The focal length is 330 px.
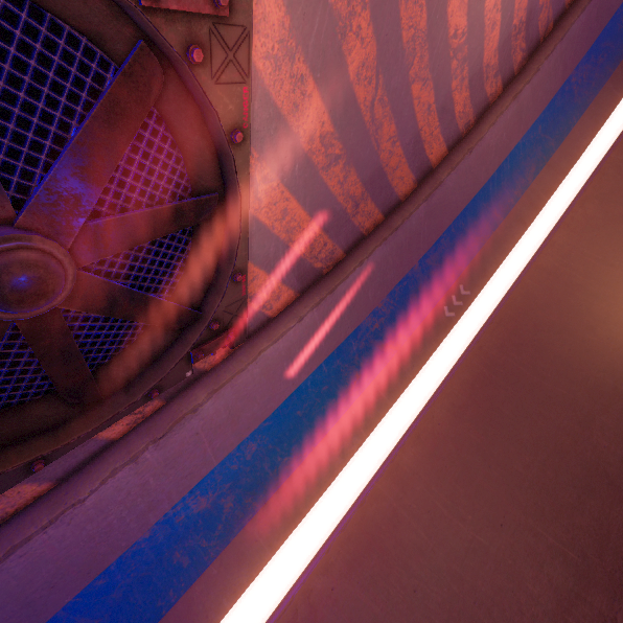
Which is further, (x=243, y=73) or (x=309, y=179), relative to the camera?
(x=309, y=179)

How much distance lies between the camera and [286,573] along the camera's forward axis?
7791 millimetres

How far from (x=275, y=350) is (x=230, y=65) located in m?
5.58

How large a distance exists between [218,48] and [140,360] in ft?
14.2

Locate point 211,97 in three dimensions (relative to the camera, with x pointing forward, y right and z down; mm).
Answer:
(3413, -1039, -2223)

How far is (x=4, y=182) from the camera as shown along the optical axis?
9.71 ft

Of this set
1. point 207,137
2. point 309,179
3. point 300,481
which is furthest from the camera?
point 300,481

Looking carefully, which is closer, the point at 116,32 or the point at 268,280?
the point at 116,32

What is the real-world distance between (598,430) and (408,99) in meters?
10.1

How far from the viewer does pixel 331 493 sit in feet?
29.0

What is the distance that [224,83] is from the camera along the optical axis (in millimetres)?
3430

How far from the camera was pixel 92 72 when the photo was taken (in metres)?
3.10

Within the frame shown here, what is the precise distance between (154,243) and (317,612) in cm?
801

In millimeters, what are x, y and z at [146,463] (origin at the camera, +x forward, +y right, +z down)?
(6171, -3054, 2807)

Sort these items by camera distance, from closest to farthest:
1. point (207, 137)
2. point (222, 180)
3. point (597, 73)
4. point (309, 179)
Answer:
1. point (207, 137)
2. point (222, 180)
3. point (309, 179)
4. point (597, 73)

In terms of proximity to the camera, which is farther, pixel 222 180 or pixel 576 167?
pixel 576 167

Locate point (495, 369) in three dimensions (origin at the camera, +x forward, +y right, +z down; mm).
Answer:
(10406, 5636, 1762)

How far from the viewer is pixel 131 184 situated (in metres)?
3.87

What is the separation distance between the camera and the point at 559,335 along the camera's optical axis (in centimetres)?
1077

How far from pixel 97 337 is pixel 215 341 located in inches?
67.6

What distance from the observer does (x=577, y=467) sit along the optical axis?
28.9ft

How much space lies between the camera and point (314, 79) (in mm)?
5806

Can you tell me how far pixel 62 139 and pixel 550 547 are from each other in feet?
38.1
